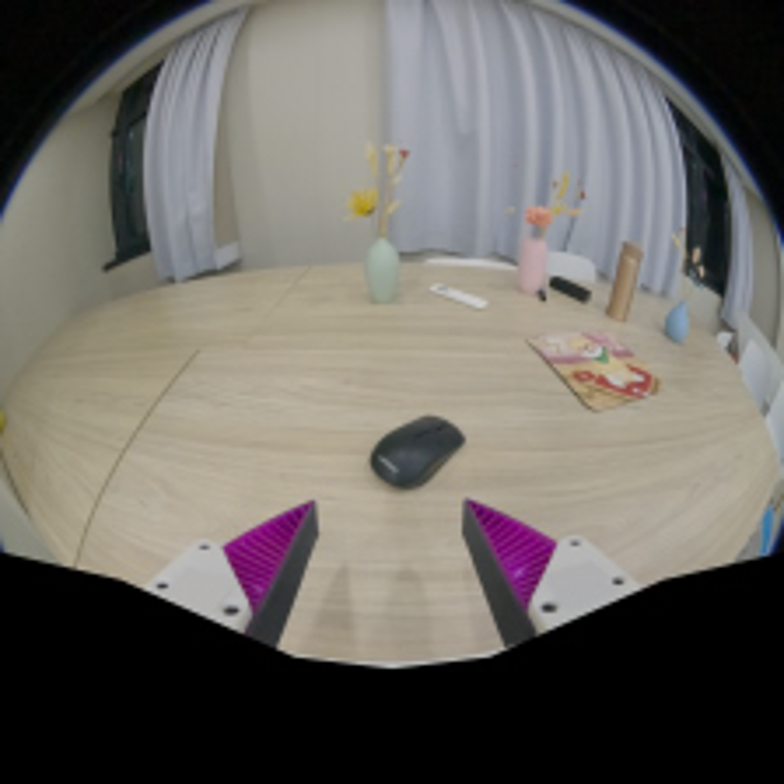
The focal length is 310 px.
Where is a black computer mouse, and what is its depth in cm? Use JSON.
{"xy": [411, 453], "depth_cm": 28.6}
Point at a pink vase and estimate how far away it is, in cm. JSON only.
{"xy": [533, 260], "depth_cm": 63.6}
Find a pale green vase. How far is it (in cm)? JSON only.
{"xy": [383, 264], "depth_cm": 55.6}
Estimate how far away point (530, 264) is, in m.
0.647
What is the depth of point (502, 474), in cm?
29.9
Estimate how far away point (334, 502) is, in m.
0.275
